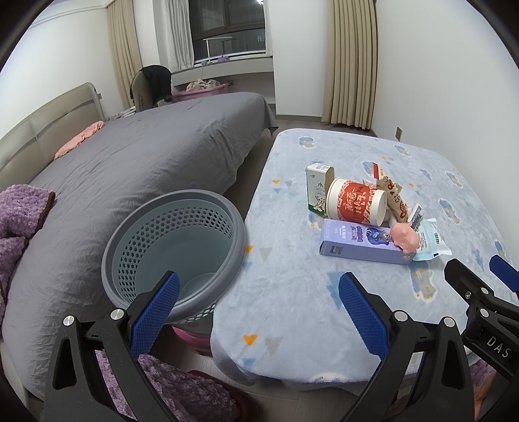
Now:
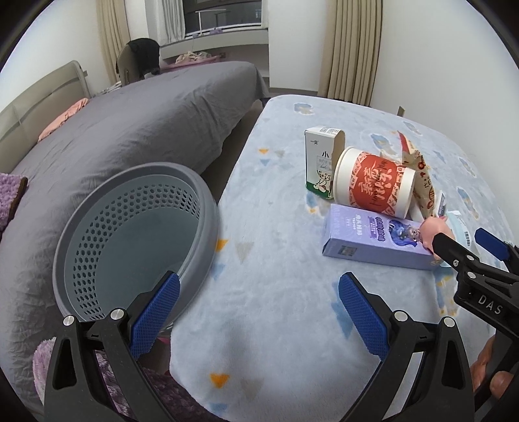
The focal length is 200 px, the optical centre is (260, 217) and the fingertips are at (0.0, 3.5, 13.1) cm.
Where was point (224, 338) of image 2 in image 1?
[253, 309]
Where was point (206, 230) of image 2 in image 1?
[239, 238]
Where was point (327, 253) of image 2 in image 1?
[323, 252]
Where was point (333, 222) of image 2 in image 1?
[326, 231]
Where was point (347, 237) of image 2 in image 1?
[335, 240]
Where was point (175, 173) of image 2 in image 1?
[208, 198]
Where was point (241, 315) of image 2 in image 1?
[265, 294]
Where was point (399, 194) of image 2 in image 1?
[371, 209]
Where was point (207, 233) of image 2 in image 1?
[240, 240]
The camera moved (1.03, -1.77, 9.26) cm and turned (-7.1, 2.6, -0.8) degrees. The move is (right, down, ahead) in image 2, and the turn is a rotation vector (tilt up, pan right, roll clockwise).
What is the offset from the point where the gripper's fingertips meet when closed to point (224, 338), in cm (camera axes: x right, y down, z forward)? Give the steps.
In image 1: (253, 309)
Lens distortion: too large to triangulate
Estimated depth ~ 14.4 cm
Right of the camera ~ -3.0 cm
Down from the camera ~ 10.1 cm
Offset = (right, down, depth) - fingertips = (-3.0, 10.1, 14.4) - (0.0, 3.5, 13.1) = (-3.0, 6.6, 1.3) cm
Between the fingers? no
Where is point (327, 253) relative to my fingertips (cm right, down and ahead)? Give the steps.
In image 1: (323, 252)
Lens distortion: too large to triangulate
Estimated depth ~ 18.7 cm
Right of the camera ~ 6.6 cm
Down from the camera ~ 3.5 cm
Offset = (right, down, depth) - fingertips = (6.6, 3.5, 18.7) - (0.0, 3.5, 13.1) = (6.6, 0.0, 5.6) cm
Between the fingers? no
